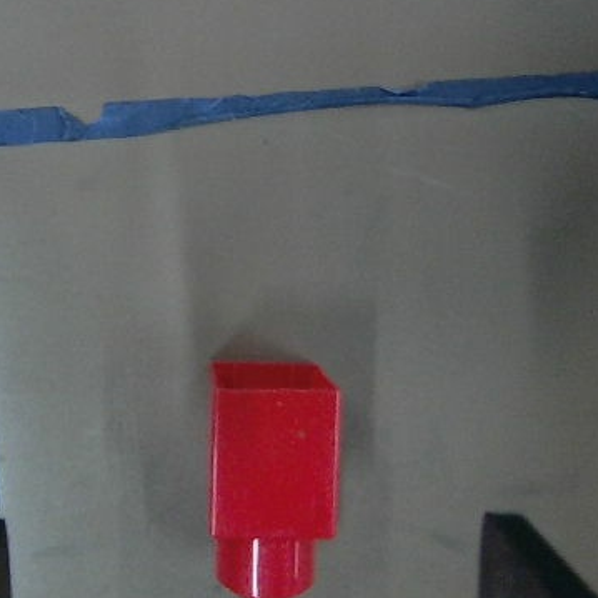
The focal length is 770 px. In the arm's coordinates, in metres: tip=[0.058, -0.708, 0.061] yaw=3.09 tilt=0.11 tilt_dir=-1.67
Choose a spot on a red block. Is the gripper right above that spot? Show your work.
Red block: at (274, 438)
Where the gripper would land: (233, 501)
Gap right in the image: about 0.010 m
Gap up in the image: about 0.015 m
Image right, in the arm's axes = (cos(yaw), sin(yaw)) = (cos(3.09), sin(3.09)) = (-0.999, 0.052)
Image up, in the arm's axes = (-sin(yaw), cos(yaw)) = (-0.052, -0.999)
Move = gap right * image right + gap up * image up = 0.010 * (-0.999, 0.052) + 0.015 * (-0.052, -0.999) = (-0.011, -0.014) m
Goal = tip + move = (0.058, -0.708) + (-0.011, -0.014) = (0.047, -0.722) m
Length of the move = sqrt((-0.011)^2 + (-0.014)^2) = 0.018 m
Lined up (within 0.02 m)? 0.018 < 0.02, so yes
